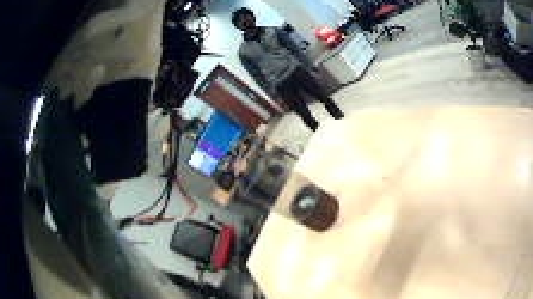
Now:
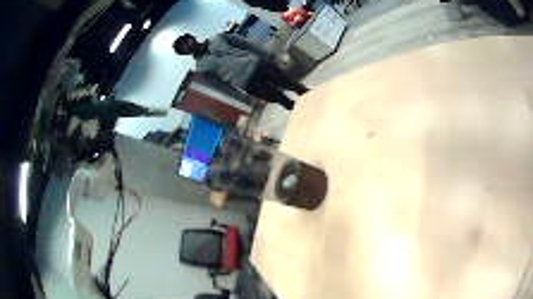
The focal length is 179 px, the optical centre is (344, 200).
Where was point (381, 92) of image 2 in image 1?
[400, 140]
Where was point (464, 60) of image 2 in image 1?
[478, 127]
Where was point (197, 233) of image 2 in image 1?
[193, 224]
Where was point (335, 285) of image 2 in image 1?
out of view
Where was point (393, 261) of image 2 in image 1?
[385, 293]
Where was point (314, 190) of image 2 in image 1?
[326, 216]
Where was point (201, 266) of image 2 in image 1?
[190, 258]
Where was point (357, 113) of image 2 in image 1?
[375, 155]
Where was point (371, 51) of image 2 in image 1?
[395, 86]
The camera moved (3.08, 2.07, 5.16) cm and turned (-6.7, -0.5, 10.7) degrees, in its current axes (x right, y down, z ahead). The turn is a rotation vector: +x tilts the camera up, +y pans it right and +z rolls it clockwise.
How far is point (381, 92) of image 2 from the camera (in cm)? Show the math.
Match in image 1: (400, 140)
Lens distortion: too large to triangulate
Depth ≈ 39.2 cm
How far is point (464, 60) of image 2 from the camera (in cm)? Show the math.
Match in image 1: (478, 127)
Lens distortion: too large to triangulate
Depth ≈ 25.6 cm
